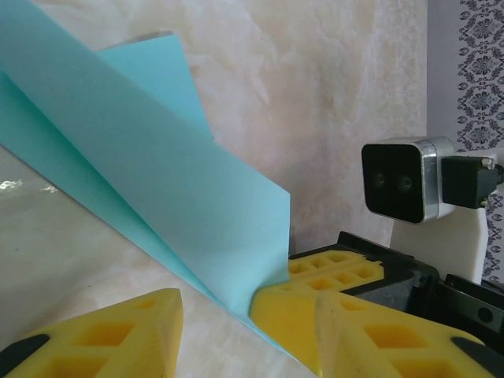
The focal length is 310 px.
Tell me the sideways offset of the paper at 158,174 relative to the end effector.
A: right by 3.2 cm B: left by 3.2 cm
B
Estimate depth: the paper at 158,174.
A: 20.6 cm B: 10.8 cm
B
wrist view, how much up or down to line the jaws with the paper at 158,174?
A: up by 3.0 cm B: down by 3.0 cm
A
